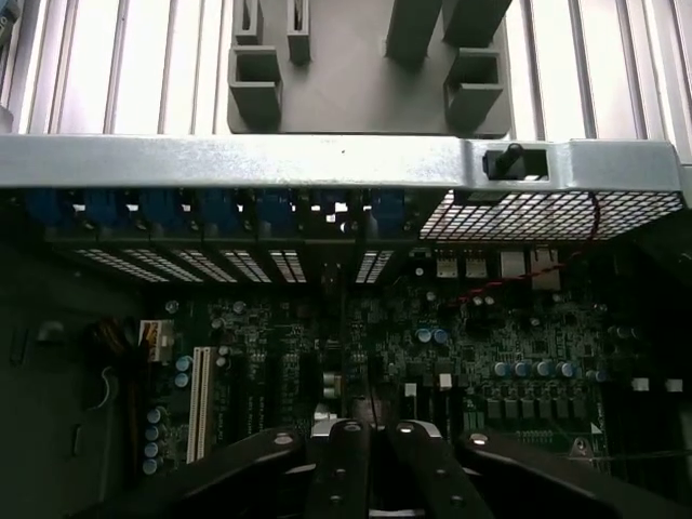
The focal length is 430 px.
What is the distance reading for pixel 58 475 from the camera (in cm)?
18.3

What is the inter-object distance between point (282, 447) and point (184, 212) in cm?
9.9

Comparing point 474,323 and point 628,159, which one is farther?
point 474,323

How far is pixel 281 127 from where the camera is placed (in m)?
0.311

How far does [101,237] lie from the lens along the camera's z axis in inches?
6.37

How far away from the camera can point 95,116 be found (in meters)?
0.312

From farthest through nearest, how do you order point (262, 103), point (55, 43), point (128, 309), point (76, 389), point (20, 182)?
point (55, 43), point (262, 103), point (128, 309), point (76, 389), point (20, 182)

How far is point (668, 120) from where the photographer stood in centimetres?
32.3

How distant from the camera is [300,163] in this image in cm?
12.5

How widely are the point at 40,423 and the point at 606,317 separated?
309 millimetres

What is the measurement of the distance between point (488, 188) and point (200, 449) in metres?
0.208

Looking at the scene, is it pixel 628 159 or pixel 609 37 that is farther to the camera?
pixel 609 37

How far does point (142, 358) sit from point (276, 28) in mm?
261

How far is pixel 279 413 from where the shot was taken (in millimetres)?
253

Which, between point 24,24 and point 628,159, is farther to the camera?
point 24,24

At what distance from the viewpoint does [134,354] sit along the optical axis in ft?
0.667

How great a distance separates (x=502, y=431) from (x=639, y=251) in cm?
13.5

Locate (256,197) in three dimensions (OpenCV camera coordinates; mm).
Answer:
(-31, -24, 148)

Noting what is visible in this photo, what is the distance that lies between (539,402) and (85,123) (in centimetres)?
36.4

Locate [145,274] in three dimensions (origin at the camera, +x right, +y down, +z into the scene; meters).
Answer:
(-0.107, 0.005, 0.227)

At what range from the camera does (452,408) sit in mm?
252

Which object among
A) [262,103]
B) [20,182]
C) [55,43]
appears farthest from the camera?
[55,43]

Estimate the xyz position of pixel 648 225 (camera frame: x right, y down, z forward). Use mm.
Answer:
(154, -20, 214)
